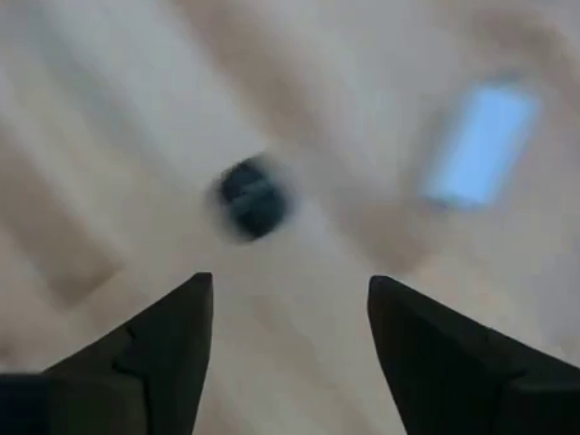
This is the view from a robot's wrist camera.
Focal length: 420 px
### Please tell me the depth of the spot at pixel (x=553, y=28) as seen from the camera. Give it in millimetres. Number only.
213

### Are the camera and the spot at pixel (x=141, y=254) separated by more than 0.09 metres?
yes

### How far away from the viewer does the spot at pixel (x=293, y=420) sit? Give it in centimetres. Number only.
20.3

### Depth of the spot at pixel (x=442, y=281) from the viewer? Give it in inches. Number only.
8.2

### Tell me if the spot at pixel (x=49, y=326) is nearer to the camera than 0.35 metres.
yes

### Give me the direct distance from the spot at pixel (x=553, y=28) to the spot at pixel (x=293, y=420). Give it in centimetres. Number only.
22.7

